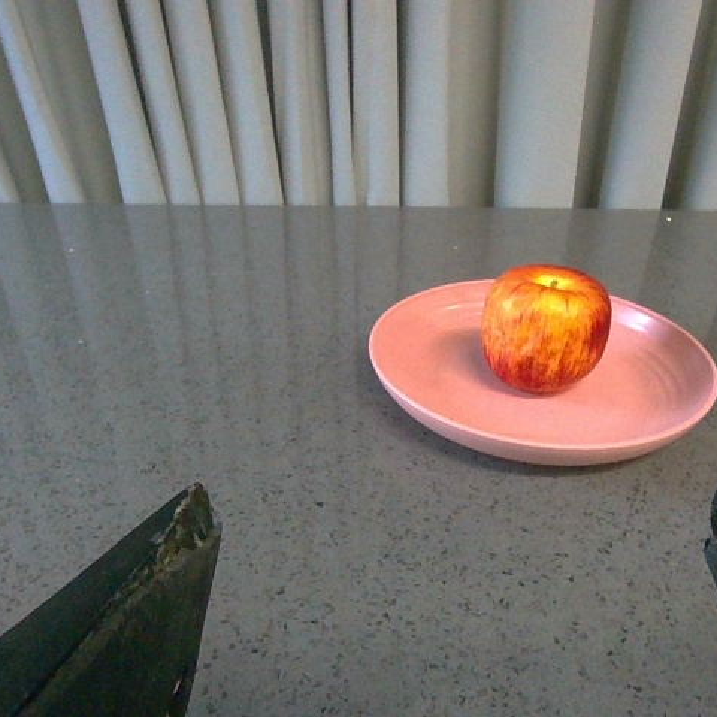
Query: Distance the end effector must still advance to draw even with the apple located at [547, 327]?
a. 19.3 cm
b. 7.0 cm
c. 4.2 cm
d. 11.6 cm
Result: a
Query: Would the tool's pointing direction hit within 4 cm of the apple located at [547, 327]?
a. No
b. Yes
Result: a
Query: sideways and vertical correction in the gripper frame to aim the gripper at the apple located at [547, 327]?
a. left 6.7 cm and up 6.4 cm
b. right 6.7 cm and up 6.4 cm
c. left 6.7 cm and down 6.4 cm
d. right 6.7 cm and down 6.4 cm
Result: d
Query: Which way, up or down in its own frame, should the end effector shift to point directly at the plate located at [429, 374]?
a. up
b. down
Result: b
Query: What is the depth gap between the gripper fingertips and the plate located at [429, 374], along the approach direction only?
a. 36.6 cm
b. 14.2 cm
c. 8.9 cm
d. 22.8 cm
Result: d
